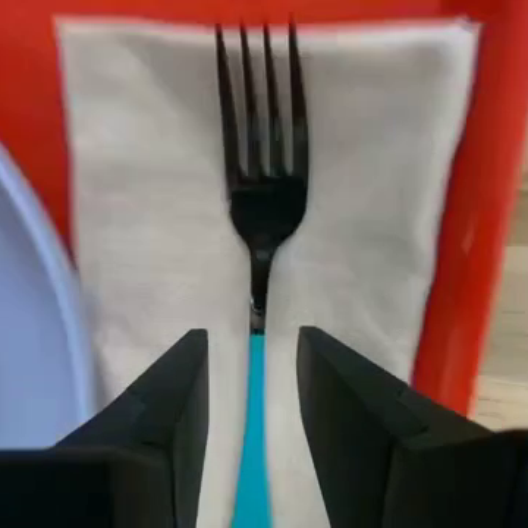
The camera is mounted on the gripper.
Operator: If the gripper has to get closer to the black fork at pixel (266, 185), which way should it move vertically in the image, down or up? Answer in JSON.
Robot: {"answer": "up"}
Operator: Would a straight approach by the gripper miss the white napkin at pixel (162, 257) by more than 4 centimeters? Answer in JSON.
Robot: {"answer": false}
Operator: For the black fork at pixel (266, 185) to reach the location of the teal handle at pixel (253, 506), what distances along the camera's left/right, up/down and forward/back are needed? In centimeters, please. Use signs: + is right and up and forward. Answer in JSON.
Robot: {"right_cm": -0.1, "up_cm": -11.6, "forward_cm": 2.6}
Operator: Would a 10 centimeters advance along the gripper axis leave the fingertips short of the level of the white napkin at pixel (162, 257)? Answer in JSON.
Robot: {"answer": false}
